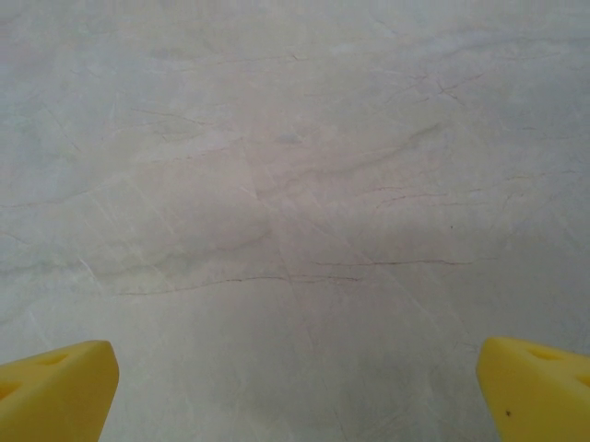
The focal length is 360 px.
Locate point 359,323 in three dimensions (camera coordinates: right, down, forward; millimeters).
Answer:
(27, 41, 144)

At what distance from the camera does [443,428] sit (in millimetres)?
124

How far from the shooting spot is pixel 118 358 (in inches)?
6.23

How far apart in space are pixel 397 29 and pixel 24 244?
243 mm

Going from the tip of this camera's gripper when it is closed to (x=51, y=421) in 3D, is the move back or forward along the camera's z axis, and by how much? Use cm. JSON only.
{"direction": "back", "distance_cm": 2.3}

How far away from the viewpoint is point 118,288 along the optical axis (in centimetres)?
17.3

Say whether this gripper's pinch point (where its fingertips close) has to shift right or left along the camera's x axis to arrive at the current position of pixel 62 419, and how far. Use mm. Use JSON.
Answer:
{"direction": "left", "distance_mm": 48}

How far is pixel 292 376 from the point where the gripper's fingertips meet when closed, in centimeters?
5.4

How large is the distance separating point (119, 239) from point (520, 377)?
0.177 meters

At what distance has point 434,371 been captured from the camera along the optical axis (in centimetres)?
13.2

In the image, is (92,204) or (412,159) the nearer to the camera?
(412,159)

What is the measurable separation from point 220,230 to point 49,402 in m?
0.111

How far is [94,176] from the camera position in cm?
20.8

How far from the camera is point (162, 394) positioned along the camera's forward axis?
14.8 centimetres

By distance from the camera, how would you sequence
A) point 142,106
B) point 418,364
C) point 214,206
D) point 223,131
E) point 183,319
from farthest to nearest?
1. point 142,106
2. point 223,131
3. point 214,206
4. point 183,319
5. point 418,364

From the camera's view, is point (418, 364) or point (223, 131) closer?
point (418, 364)

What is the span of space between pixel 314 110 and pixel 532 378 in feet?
0.516

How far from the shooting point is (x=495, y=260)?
0.144 m

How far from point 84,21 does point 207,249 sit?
23.5 cm

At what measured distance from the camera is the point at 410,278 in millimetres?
148

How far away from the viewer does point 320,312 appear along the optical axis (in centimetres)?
14.9

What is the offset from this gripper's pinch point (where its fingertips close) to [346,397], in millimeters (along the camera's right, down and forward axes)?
(19, 30, 41)

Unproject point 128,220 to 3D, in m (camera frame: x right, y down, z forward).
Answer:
(-0.085, -0.001, 0.189)

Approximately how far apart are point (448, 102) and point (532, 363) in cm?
14.2

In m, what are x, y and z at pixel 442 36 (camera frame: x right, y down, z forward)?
(0.085, -0.104, 0.200)

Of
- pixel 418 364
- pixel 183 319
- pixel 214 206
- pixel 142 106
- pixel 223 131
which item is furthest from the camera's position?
pixel 142 106
